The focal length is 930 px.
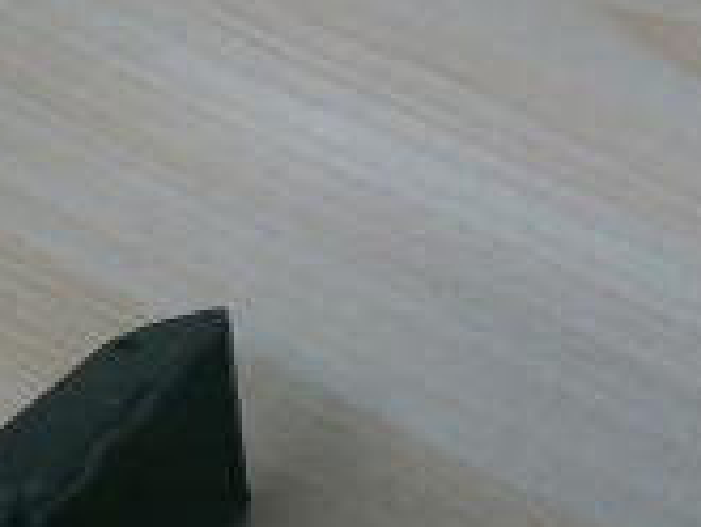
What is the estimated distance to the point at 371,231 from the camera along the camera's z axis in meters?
0.119

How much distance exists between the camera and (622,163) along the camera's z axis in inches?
4.61

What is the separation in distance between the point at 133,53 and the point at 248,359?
54 mm

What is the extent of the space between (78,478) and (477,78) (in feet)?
0.271

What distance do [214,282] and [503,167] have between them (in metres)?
0.039

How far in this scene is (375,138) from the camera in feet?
0.414

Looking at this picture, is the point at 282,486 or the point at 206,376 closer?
the point at 206,376

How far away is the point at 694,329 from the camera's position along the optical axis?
0.103m

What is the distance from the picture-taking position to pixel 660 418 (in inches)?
3.89

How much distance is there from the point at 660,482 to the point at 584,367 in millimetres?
16

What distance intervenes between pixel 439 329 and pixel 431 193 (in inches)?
0.77

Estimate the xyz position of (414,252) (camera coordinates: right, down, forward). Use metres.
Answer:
(0.008, -0.001, 0.116)

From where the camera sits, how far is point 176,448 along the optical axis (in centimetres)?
7.9

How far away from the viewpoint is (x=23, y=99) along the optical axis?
0.141m

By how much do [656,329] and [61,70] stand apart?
0.300 feet

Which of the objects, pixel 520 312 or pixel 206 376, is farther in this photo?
pixel 520 312

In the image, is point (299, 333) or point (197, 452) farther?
point (299, 333)

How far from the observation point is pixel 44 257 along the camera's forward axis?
126mm

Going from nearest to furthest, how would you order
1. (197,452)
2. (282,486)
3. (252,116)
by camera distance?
(197,452) → (282,486) → (252,116)

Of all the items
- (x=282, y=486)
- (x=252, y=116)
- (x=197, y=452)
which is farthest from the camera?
(x=252, y=116)

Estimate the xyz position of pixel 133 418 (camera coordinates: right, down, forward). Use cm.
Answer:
(-1.6, 1.2, 7.3)

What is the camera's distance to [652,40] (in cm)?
12.7

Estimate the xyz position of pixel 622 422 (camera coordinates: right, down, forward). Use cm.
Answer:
(3.0, 1.8, 9.9)
